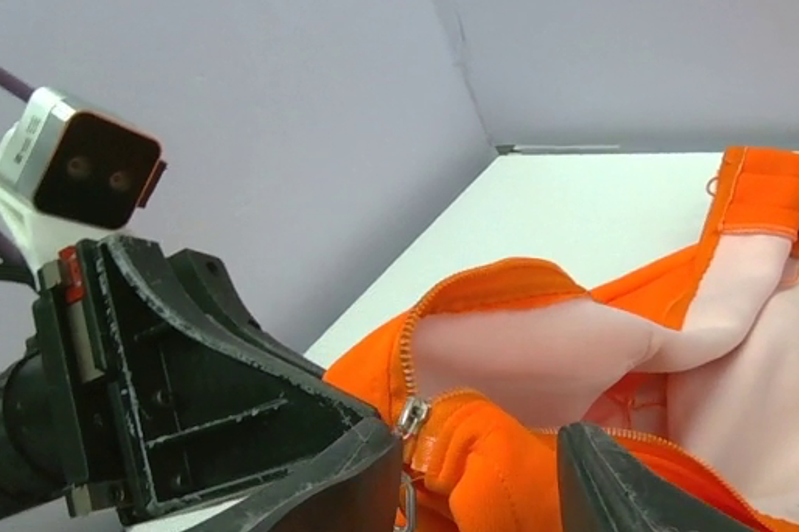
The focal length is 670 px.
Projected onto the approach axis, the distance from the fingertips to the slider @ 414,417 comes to 0.036 m.
